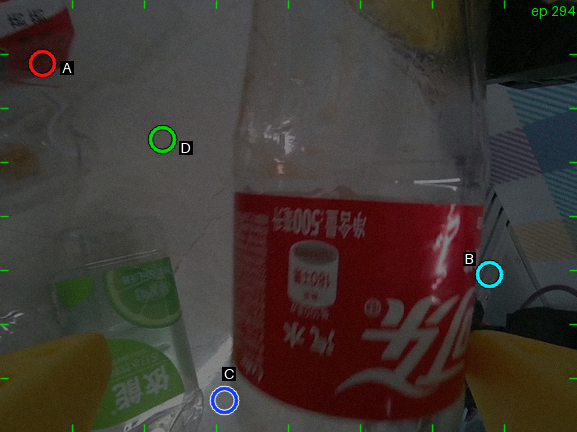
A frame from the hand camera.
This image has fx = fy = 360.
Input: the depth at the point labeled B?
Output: approx. 543 millimeters
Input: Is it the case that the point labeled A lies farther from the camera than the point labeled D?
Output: no
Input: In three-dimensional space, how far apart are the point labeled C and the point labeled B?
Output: approx. 464 millimeters
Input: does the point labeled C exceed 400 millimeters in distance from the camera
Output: no
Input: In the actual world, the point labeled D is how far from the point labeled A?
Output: approx. 85 millimeters
